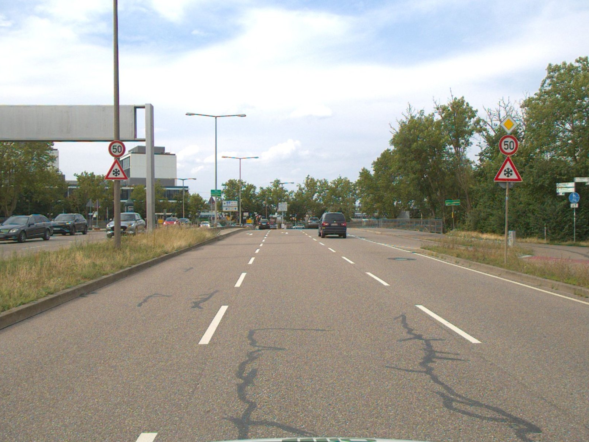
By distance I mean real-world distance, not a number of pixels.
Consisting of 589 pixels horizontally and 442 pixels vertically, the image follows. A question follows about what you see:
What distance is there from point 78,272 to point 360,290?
6.38 m

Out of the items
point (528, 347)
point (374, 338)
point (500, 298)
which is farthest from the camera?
point (500, 298)

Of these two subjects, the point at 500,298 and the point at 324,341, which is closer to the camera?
the point at 324,341

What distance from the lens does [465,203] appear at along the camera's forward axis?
4721cm

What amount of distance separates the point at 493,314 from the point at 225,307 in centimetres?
435

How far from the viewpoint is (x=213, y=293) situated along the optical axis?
12.0 m

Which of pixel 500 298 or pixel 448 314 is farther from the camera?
pixel 500 298

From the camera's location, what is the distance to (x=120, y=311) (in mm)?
9757

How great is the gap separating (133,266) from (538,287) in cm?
1075

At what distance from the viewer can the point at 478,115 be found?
49.2 meters

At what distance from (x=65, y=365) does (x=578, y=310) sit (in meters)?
8.00

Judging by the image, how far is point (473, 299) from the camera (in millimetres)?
10998

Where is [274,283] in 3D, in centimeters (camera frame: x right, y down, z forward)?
(-45, 136, 1354)

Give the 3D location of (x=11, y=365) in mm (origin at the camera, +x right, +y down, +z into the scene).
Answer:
(-2881, 1409, 6087)

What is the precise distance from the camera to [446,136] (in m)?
44.7

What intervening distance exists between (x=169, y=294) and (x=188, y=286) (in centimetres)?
137

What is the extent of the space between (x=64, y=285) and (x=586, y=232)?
33.4 m

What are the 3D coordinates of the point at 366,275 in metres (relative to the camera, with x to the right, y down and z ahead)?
(1.82, 1.32, 15.07)

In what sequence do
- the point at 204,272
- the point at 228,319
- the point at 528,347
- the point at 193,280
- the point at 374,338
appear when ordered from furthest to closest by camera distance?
the point at 204,272
the point at 193,280
the point at 228,319
the point at 374,338
the point at 528,347

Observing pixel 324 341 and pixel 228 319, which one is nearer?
pixel 324 341

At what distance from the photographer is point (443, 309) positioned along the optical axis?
32.0ft

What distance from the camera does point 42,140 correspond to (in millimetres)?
31310

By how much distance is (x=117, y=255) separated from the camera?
64.8ft
